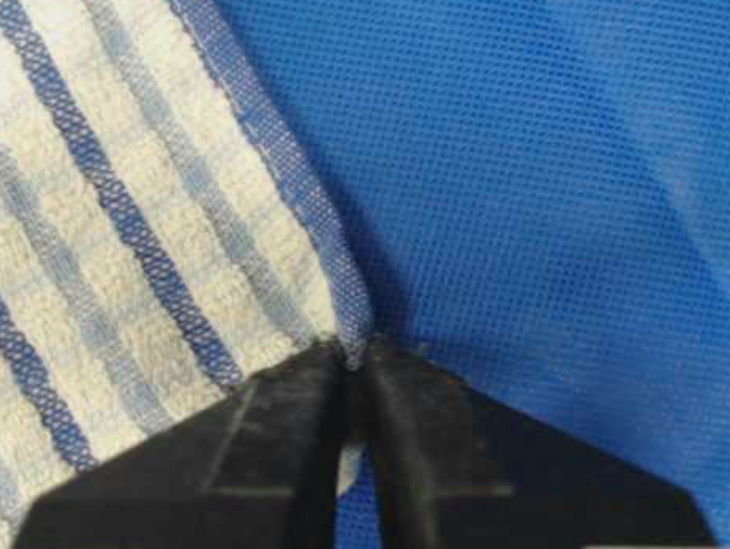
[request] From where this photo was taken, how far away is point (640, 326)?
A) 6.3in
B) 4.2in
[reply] A) 6.3in
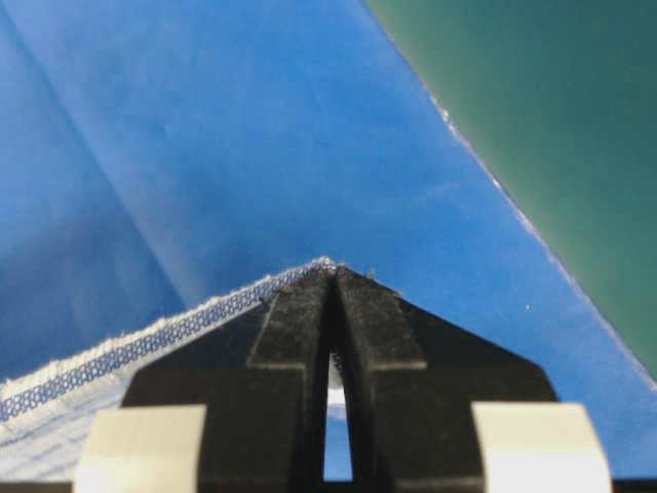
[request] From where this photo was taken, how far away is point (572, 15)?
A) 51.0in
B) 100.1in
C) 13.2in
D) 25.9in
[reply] C) 13.2in
